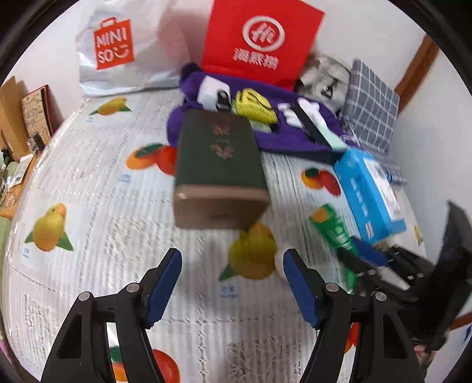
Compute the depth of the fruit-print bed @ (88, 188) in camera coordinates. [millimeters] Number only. 169
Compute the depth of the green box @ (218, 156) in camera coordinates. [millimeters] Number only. 153
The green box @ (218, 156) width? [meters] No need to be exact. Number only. 0.08
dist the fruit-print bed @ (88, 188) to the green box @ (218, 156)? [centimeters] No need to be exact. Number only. 17
